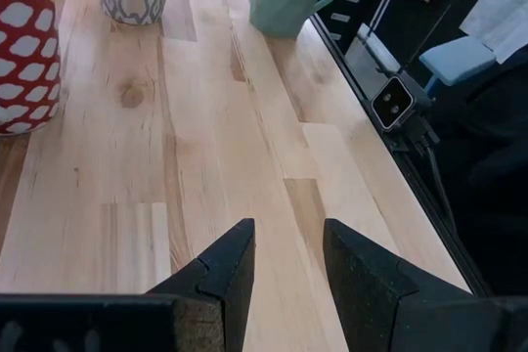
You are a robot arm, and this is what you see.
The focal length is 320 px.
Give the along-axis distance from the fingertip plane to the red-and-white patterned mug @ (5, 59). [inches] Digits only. 3.2
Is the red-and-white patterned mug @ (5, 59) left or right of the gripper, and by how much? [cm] left: 14.8
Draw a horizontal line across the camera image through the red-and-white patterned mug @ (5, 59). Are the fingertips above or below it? below
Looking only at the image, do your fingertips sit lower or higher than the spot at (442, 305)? higher
